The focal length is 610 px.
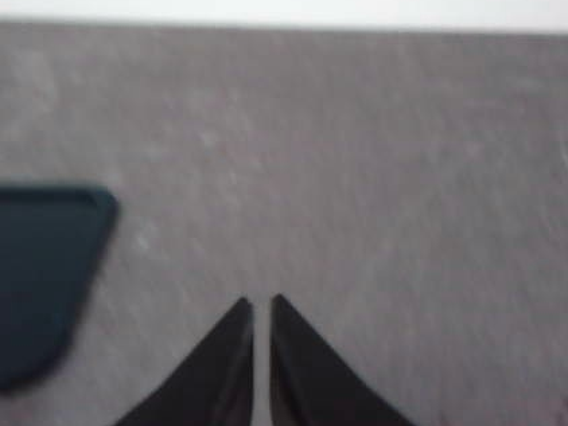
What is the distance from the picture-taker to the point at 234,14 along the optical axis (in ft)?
2.276

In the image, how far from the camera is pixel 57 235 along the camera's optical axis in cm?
36.7

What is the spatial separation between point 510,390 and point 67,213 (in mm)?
273

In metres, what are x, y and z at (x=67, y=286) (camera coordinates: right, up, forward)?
(-0.118, -0.040, 0.331)

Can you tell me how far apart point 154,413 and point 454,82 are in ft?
1.842

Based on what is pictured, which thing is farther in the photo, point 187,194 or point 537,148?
point 537,148

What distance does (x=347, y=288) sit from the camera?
35.0 centimetres

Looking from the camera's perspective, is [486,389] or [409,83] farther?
[409,83]

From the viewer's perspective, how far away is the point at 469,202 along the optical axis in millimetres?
426

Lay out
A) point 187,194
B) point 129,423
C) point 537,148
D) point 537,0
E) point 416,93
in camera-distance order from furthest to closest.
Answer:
point 537,0 > point 416,93 > point 537,148 > point 187,194 > point 129,423

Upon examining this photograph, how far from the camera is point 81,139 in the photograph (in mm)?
468

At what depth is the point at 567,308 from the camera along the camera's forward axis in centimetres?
34.8

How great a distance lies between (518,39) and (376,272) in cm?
45.9

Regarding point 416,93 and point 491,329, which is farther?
point 416,93

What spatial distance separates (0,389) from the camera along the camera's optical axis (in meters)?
0.280

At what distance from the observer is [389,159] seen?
46.7cm

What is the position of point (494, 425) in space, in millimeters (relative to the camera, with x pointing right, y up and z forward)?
(94, -95, 284)

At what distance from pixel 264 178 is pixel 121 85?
0.659 ft

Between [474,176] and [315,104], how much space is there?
0.517 ft

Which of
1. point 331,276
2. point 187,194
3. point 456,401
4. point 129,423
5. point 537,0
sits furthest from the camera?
point 537,0

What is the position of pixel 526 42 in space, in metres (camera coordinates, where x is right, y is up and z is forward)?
(0.275, 0.195, 0.692)

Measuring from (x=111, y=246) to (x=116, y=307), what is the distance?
0.171 ft

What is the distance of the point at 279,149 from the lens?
1.542ft
